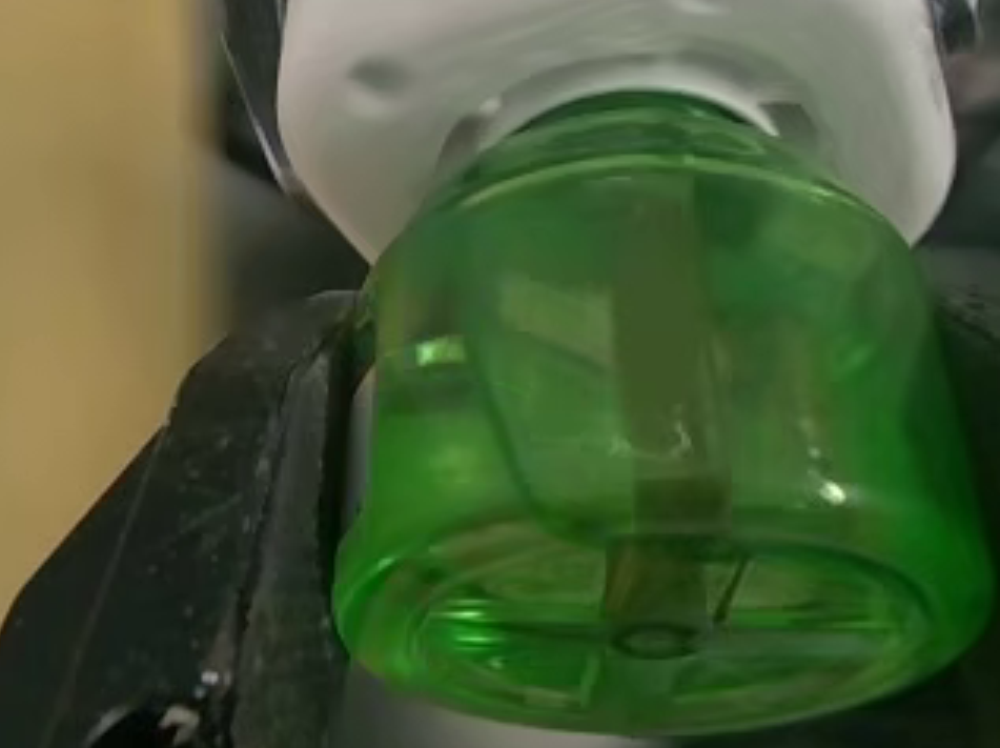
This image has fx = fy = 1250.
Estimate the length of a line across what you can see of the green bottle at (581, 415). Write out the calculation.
Actual size: about 3.6 cm
Edge pixels: (373, 415), (954, 415)
Apparent size = 954 - 373 = 581 px
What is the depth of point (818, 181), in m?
0.09
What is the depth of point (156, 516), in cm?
6.6
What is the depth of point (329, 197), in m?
0.10
